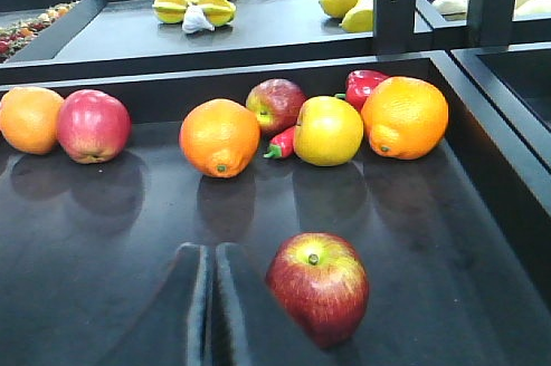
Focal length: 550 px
The lateral shift required before the jaws line up with the red apple seen at (317, 279) is 7.8 cm right.
The forward offset of the red apple seen at (317, 279) from the gripper's fingertips along the approach axis is 23.1 cm.
